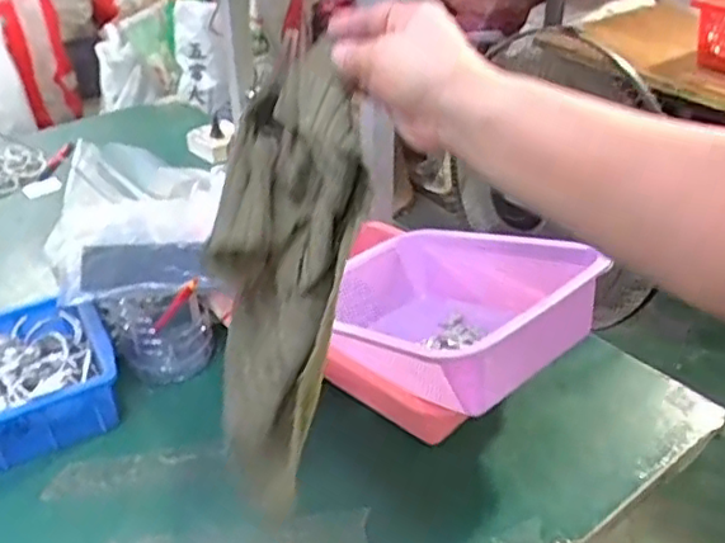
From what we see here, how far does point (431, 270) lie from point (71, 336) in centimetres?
40.5

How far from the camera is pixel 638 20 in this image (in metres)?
1.582

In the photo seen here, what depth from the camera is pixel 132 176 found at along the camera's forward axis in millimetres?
885

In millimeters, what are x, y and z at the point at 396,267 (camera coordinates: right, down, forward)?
(40, -5, 862)

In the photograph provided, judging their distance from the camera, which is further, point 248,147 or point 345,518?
point 345,518

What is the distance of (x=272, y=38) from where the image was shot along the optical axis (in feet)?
7.478

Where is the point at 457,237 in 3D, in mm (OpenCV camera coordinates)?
(106, -38, 821)

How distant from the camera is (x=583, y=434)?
71.9 cm

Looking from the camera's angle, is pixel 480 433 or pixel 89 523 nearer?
pixel 89 523

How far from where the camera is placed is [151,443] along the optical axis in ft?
2.550

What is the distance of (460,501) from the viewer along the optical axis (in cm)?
66.9

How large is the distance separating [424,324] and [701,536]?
0.984m

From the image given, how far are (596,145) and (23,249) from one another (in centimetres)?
90.3

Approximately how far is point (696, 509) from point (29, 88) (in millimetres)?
2382

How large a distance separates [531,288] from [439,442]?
19.1 centimetres

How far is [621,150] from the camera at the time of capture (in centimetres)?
36.1

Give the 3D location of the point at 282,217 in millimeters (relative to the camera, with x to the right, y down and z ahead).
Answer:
(-51, -35, 472)

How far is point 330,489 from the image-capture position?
2.179ft

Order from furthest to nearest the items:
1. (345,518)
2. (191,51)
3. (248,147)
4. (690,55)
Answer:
(191,51), (690,55), (345,518), (248,147)

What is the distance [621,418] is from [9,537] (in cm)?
57.9

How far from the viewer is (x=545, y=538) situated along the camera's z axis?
63.4 centimetres

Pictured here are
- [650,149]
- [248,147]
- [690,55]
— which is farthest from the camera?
[690,55]

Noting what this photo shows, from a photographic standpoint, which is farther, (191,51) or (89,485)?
(191,51)
